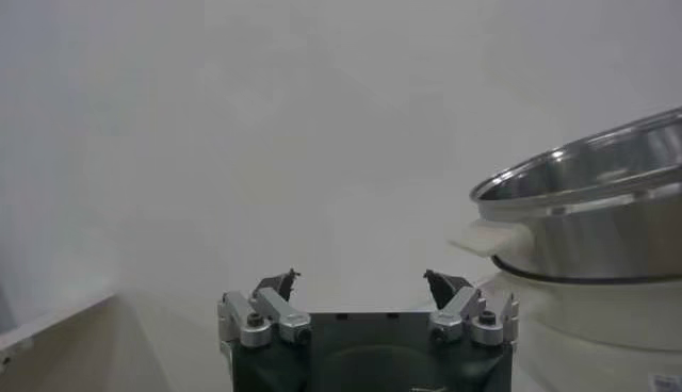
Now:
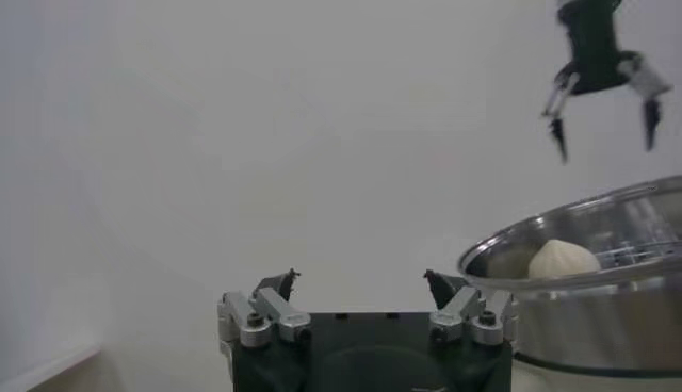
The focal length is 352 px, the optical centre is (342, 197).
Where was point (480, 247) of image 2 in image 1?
[494, 180]
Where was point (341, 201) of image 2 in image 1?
[349, 146]
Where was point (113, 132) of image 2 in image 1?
[115, 77]
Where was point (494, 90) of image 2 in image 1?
[511, 25]
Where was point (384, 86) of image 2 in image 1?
[393, 23]
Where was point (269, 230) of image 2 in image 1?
[276, 176]
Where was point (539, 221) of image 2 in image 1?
[556, 155]
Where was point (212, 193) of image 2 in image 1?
[218, 138]
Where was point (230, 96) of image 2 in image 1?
[233, 36]
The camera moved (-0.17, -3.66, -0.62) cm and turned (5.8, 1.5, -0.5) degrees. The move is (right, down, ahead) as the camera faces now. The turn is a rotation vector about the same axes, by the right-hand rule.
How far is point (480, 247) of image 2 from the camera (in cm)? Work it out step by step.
Match in image 1: (494, 180)
Lens distortion: small
Without the rotation = (494, 180) rotated by (-5.8, -1.5, 0.5) degrees = (483, 217)
Disparity in y = 217 - 247 = -30 px
Pixels from centre = 217 - 197 = 20 px
Depth = (focal length * move down - pixels from centre * move ahead) / disparity = (352 * (-3.66) - 20 * (-0.62)) / (-30) = (-1288.32 - (-12.4)) / (-30) = -1275.92 / (-30) = 42.5 cm
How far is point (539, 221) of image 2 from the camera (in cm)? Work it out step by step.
Match in image 1: (556, 155)
Lens distortion: small
Without the rotation = (556, 155) rotated by (-5.8, -1.5, 0.5) degrees = (542, 193)
Disparity in y = 193 - 221 = -28 px
Pixels from centre = 193 - 197 = -4 px
Depth = (focal length * move down - pixels from centre * move ahead) / disparity = (352 * (-3.66) - (-4) * (-0.62)) / (-28) = (-1288.32 - 2.48) / (-28) = -1290.8 / (-28) = 46.1 cm
